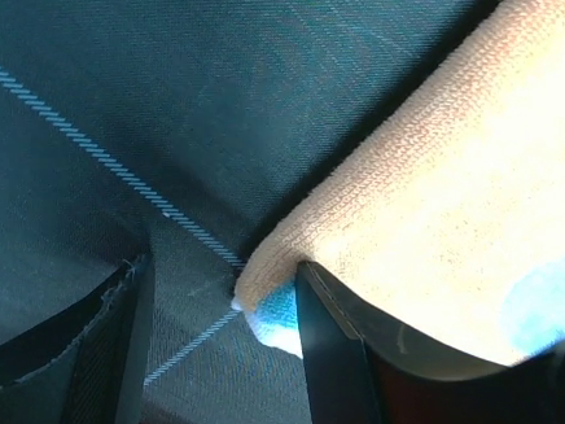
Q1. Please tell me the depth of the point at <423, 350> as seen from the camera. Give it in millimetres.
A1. The camera sees the point at <423, 350> at a depth of 79 millimeters.

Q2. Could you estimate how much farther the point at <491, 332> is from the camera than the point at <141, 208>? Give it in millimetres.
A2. From the camera, the point at <491, 332> is more distant than the point at <141, 208> by 42 millimeters.

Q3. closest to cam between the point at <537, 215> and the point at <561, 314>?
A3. Of the point at <537, 215> and the point at <561, 314>, the camera is closer to the point at <537, 215>.

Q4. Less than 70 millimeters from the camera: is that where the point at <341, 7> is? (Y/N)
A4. N

